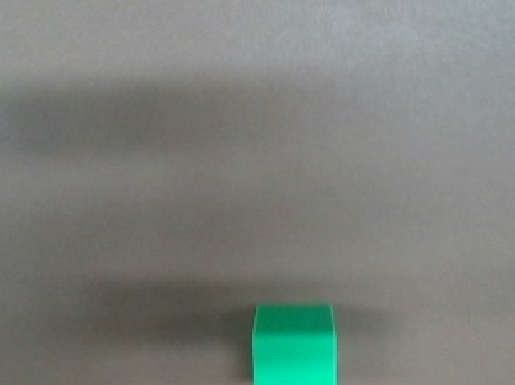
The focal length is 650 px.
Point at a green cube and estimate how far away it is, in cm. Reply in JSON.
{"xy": [293, 357], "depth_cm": 26.3}
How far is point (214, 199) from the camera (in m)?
0.283
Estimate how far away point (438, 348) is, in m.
0.297
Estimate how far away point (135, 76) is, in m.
0.270
